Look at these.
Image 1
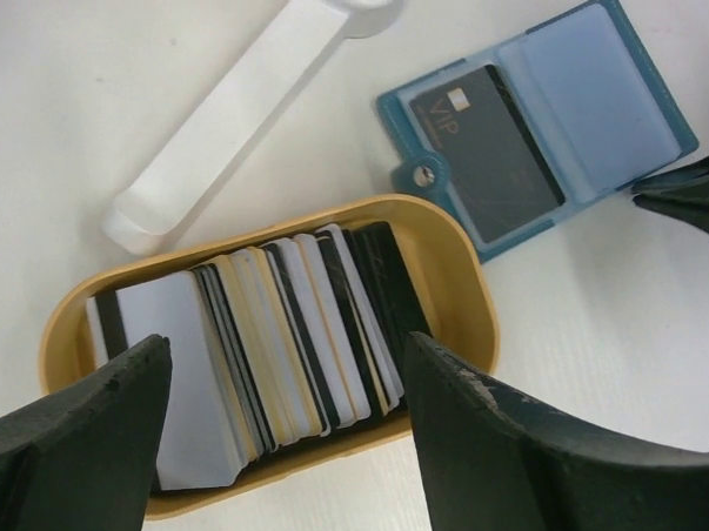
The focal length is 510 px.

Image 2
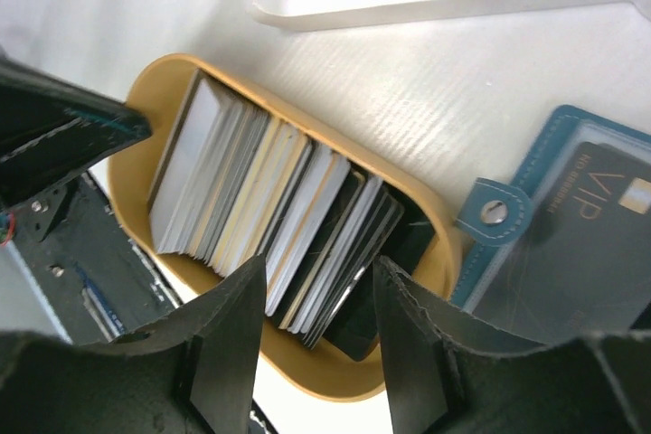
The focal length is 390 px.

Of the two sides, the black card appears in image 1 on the right.
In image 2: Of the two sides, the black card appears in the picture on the right.
